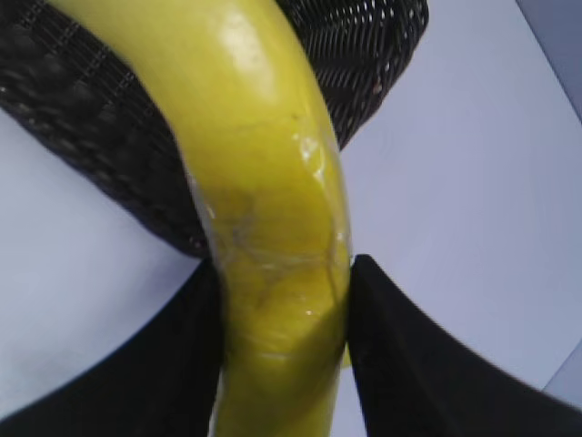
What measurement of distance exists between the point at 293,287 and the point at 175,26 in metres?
0.058

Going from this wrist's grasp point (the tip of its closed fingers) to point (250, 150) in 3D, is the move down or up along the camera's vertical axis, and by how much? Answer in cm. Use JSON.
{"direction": "up", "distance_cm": 3.6}

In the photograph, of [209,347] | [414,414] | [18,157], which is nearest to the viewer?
[414,414]

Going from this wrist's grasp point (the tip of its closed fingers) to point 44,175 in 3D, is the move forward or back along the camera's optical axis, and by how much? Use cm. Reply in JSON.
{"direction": "forward", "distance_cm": 9.9}

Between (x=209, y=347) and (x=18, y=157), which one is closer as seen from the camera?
(x=209, y=347)

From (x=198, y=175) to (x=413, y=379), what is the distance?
0.056 metres

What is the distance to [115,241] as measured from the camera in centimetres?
23.3

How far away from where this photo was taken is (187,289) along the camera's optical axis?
0.100m

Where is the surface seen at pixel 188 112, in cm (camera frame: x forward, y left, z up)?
(8.9, 2.1, 1.8)

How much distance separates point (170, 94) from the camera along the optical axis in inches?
3.50

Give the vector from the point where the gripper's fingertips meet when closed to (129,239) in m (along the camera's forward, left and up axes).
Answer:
(0.115, 0.085, 0.005)

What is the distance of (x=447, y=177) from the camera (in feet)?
0.962

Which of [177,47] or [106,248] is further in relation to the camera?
[106,248]

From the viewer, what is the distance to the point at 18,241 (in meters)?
0.216

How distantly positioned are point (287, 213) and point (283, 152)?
0.013 meters

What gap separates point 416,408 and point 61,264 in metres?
0.206

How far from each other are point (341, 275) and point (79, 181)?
17.4cm

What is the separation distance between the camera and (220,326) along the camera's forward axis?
108 millimetres

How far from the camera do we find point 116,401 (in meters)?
0.063

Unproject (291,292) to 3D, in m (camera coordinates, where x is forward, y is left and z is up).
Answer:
(0.098, 0.000, -0.020)

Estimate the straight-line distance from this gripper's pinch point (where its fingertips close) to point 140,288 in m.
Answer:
0.143

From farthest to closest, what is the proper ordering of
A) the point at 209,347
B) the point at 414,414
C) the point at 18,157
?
1. the point at 18,157
2. the point at 209,347
3. the point at 414,414

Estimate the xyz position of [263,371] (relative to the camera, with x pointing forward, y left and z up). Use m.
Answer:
(0.102, 0.007, -0.039)

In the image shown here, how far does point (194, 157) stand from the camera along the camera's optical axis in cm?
9.2

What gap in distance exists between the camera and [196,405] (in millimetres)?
87

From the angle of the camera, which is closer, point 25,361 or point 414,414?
point 414,414

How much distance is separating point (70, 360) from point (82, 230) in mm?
67
